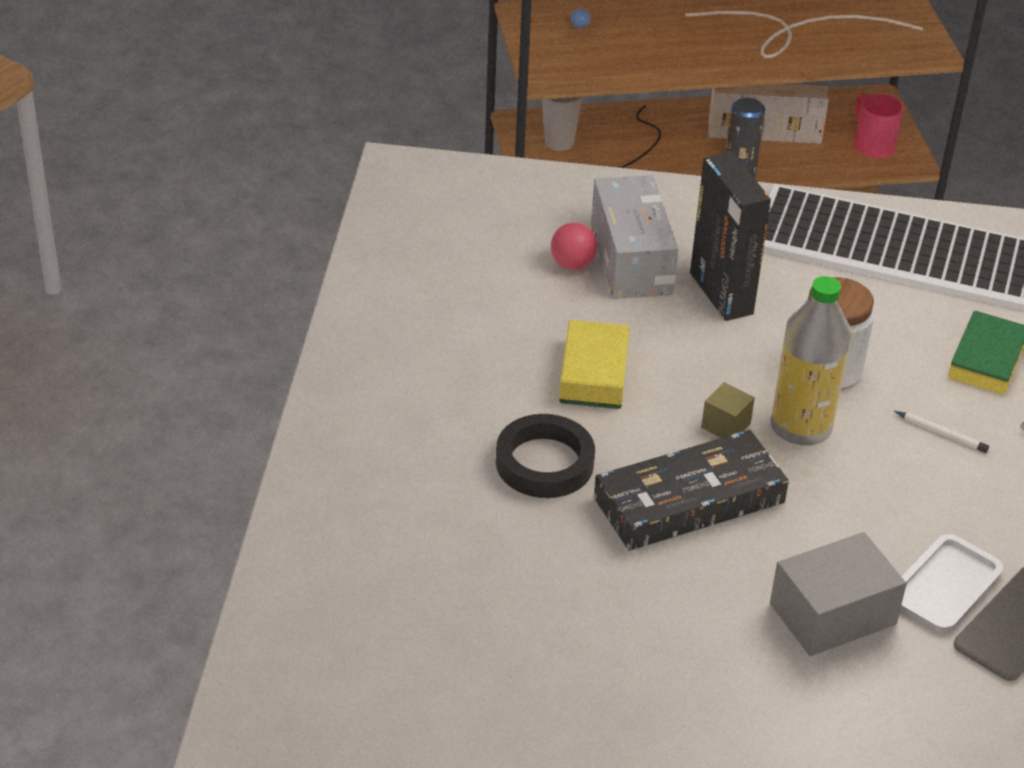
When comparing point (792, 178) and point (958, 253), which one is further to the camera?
point (792, 178)

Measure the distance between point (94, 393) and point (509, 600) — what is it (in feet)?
5.277

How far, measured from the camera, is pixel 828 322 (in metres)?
2.132

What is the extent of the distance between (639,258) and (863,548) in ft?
1.656

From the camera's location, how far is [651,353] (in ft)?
7.671

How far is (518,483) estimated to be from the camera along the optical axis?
2.155m

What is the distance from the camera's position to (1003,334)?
7.692ft

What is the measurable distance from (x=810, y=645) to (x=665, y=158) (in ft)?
4.776

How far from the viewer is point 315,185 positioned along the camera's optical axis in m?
3.938

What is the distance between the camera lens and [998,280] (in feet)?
7.986

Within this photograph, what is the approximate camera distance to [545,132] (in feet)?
10.849

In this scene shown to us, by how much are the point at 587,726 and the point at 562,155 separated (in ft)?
5.061

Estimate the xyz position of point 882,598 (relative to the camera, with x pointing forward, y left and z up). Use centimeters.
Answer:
(199.7, -36.6, -21.2)

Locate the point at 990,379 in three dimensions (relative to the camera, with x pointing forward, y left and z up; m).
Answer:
(2.298, -0.544, 0.005)

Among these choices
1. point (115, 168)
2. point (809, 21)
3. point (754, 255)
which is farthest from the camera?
point (115, 168)

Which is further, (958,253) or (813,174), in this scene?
(813,174)

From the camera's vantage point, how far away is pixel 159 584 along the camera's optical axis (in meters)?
3.154
